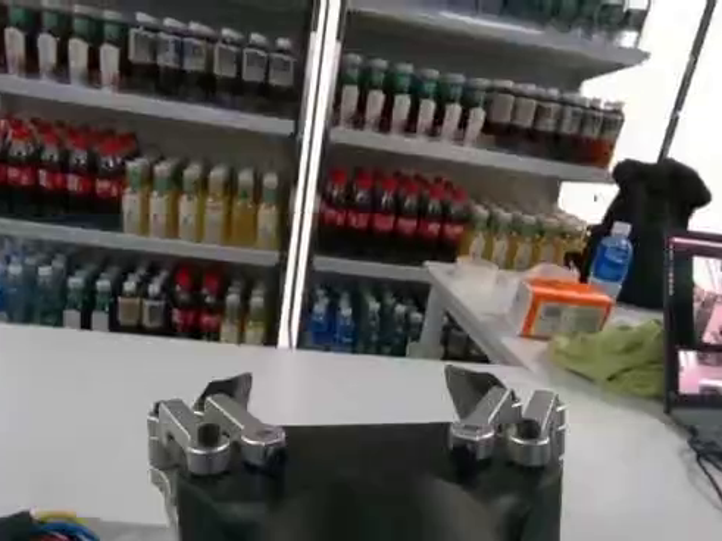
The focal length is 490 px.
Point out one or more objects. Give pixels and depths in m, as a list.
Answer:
- shelves (159,134): 1.545 m

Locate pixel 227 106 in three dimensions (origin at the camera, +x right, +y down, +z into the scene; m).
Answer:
(-0.359, -0.438, 1.295)

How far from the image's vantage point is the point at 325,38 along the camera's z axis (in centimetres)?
112.1

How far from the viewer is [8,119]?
1.43m

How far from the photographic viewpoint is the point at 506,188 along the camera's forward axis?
5.817 ft

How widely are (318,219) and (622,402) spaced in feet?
2.94

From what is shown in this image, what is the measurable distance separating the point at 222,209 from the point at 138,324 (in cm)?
41.1

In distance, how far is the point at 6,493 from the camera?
0.34m

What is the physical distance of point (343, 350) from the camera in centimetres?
145.5

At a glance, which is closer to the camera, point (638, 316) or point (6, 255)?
point (638, 316)

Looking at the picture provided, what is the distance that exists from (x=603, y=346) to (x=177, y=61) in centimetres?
116.8

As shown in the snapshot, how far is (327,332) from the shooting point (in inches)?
56.41

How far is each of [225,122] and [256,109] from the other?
10.1 cm

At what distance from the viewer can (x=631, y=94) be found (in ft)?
6.20

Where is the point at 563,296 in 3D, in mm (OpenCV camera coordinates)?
(344, 44, 839)

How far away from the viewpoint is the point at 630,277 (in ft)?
3.94

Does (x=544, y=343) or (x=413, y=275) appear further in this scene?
(x=413, y=275)

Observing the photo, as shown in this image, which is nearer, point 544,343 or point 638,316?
point 544,343
